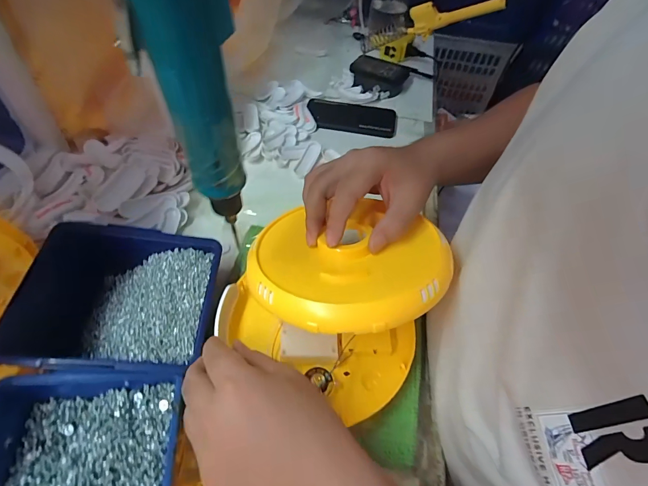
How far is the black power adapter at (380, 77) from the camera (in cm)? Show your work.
Edge pixels: (349, 67), (404, 82)
Actual size across the line of sight ~ 11.2 cm
Size in the image = sqrt((404 - 349)**2 + (82 - 67)**2) = 57 px
Focal length ~ 350 px
Depth = focal length * actual size / size in the image = 350 * 11.2 / 57 = 68.8 cm
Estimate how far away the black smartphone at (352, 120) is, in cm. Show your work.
Edge pixels: (307, 109), (397, 123)
Actual size across the line of sight ~ 15.9 cm
Size in the image = sqrt((397 - 307)**2 + (123 - 109)**2) = 91 px
Depth = focal length * actual size / size in the image = 350 * 15.9 / 91 = 61.2 cm
